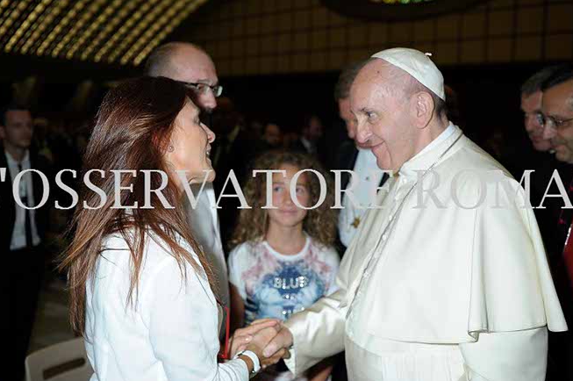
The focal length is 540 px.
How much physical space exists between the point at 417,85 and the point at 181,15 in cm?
2457

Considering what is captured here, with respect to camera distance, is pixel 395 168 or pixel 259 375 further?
pixel 259 375

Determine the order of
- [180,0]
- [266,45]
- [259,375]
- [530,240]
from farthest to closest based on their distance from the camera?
[180,0] > [266,45] > [259,375] > [530,240]

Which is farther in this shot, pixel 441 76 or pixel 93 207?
pixel 441 76

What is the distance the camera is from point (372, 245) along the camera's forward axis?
6.90ft

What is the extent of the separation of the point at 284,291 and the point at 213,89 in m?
1.07

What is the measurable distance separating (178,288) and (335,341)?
115 cm

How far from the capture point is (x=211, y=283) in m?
1.50

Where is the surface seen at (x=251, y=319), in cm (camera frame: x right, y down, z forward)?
(-18, 66, 272)

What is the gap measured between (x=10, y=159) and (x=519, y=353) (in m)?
3.82

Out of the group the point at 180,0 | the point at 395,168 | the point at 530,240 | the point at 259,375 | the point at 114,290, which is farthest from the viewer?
the point at 180,0

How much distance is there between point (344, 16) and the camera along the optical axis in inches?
714

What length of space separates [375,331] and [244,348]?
0.53 m

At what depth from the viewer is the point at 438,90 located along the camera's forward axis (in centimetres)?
193

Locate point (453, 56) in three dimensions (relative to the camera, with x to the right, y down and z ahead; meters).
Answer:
(4.91, -3.95, 15.89)

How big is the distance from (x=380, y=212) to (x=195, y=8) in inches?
913

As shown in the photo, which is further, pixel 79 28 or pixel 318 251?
pixel 79 28

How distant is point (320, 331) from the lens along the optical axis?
2241 mm

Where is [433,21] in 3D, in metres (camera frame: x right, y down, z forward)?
(4.47, -5.13, 16.36)

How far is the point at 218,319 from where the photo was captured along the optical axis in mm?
1438

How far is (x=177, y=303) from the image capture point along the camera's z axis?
1286 mm

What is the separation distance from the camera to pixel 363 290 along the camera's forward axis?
1.91 metres

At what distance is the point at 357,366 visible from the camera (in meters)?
1.92
